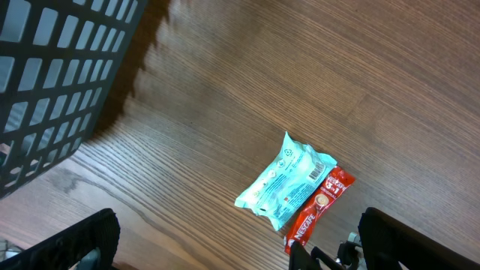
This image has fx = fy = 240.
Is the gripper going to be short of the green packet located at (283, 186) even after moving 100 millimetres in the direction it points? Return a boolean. true
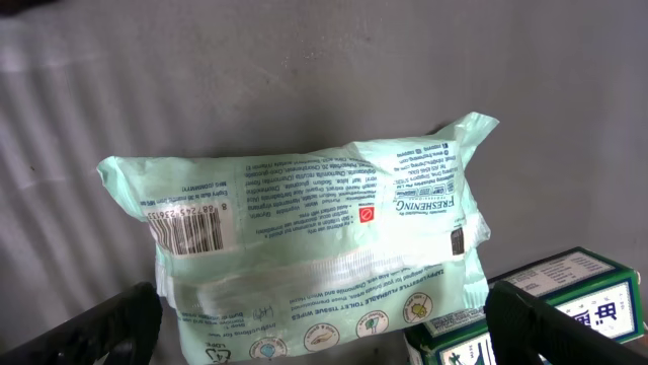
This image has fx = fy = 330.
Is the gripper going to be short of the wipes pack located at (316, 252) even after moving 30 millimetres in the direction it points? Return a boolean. false
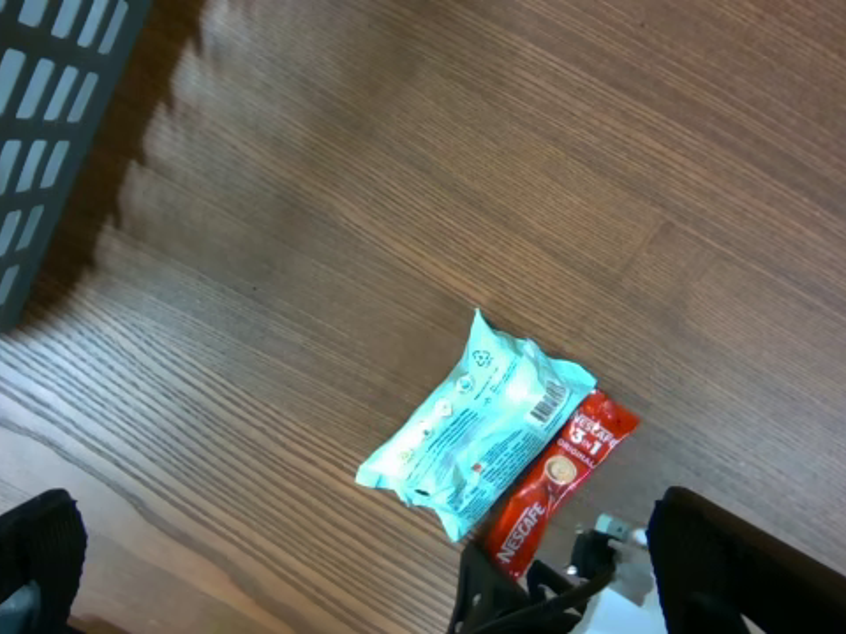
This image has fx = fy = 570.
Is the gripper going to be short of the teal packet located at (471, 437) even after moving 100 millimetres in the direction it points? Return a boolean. true
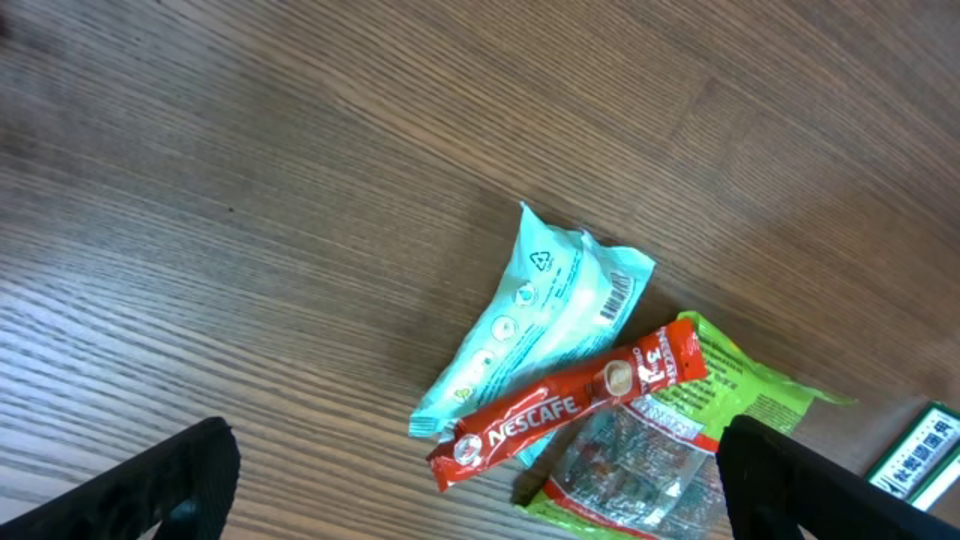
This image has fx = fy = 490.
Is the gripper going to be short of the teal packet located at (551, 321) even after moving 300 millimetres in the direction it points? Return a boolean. false
